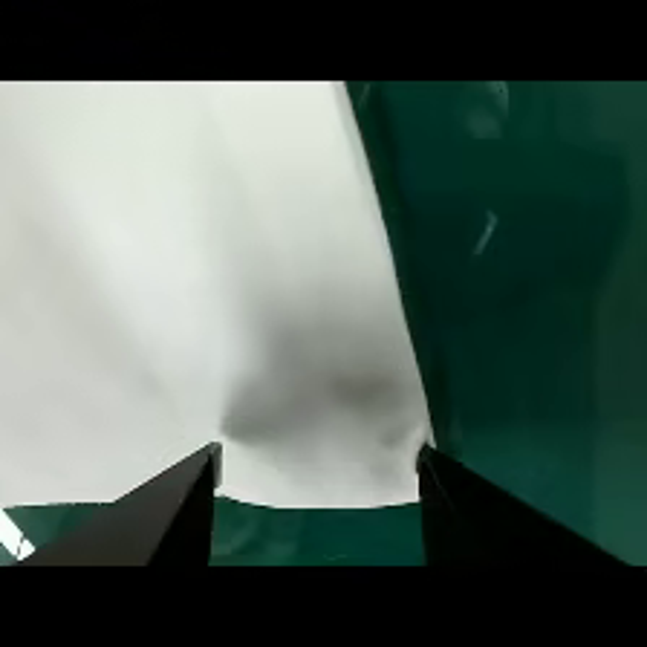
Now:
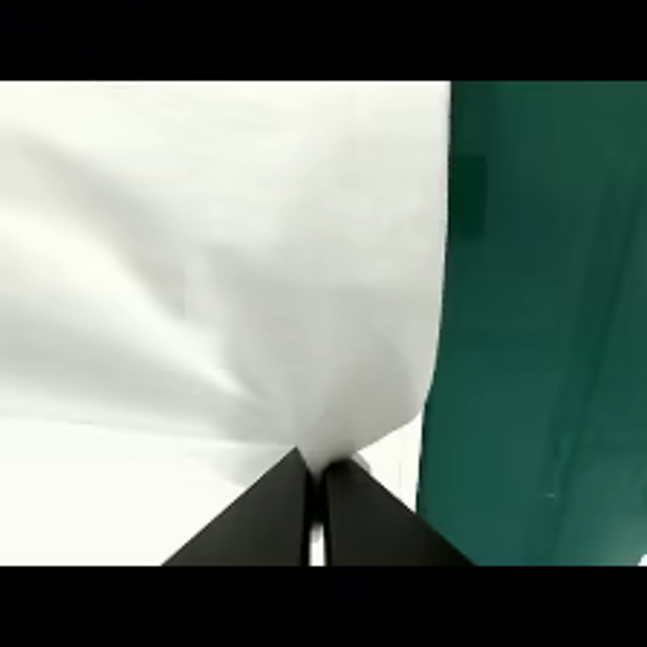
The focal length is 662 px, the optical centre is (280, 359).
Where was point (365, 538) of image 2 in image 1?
on the gripper
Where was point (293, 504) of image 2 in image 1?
on the gripper
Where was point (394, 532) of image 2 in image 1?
on the gripper
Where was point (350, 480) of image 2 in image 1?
on the gripper
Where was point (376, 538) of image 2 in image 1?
on the gripper
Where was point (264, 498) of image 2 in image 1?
on the gripper
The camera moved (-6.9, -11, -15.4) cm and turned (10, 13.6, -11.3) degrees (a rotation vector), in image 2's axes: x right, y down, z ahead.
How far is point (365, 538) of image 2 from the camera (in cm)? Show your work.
Same point in image 1: it moves with the camera, so can't triangulate
Estimated depth ≈ 11.2 cm
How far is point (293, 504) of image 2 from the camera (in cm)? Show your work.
Same point in image 1: it moves with the camera, so can't triangulate
Estimated depth ≈ 12.8 cm
